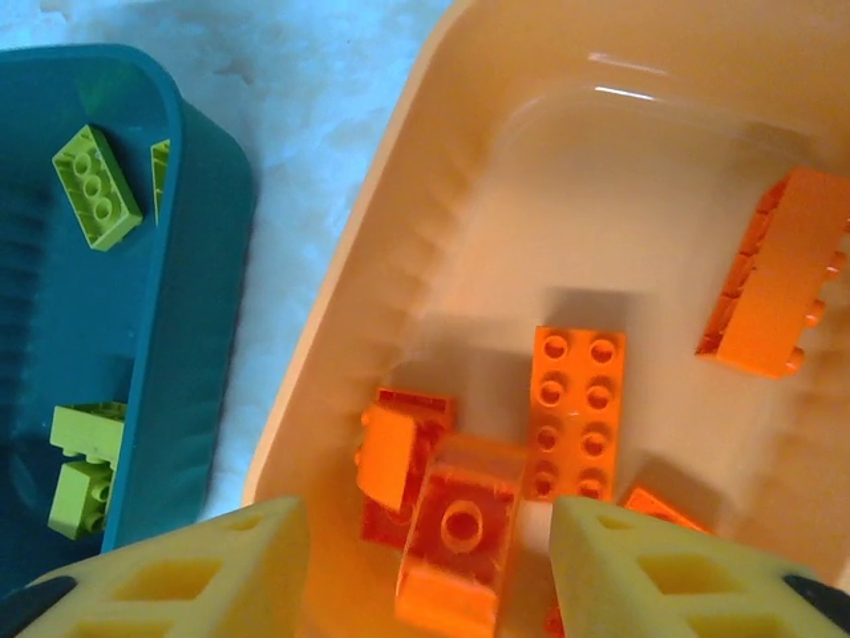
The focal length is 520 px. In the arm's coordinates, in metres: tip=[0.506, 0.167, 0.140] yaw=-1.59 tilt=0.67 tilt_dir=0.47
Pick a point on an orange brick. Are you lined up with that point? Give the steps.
Orange brick: at (577, 368)
Where the gripper would land if lowered straight down: (514, 462)
Error right in the image ≈ 0.018 m
Error up in the image ≈ 0.030 m
Image right, in the arm's axes = (cos(yaw), sin(yaw)) = (cos(-1.59), sin(-1.59)) = (-0.019, -1.000)
Image up, in the arm's axes = (-sin(yaw), cos(yaw)) = (1.000, -0.019)
Move = error right × image right + error up × image up = 0.018 × (-0.019, -1.000) + 0.030 × (1.000, -0.019) = (0.030, -0.019) m
Target = tip + move = (0.506, 0.167) + (0.030, -0.019) = (0.536, 0.148) m
Length of the move = √(0.030² + (-0.019)²) = 0.036 m
Lined up (within 0.02 m)? 0.036 ≥ 0.02, so no
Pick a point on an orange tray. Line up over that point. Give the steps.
Orange tray: at (579, 156)
Where the gripper would land if lowered straight down: (514, 462)
Error right in the image ≈ 0.023 m
Error up in the image ≈ 0.115 m
Image right, in the arm's axes = (cos(yaw), sin(yaw)) = (cos(-1.59), sin(-1.59)) = (-0.019, -1.000)
Image up, in the arm's axes = (-sin(yaw), cos(yaw)) = (1.000, -0.019)
Move = error right × image right + error up × image up = 0.023 × (-0.019, -1.000) + 0.115 × (1.000, -0.019) = (0.115, -0.025) m
Target = tip + move = (0.506, 0.167) + (0.115, -0.025) = (0.621, 0.142) m
Length of the move = √(0.115² + (-0.025)²) = 0.118 m
Lined up before the move (within 0.02 m)? 0.118 ≥ 0.02, so no
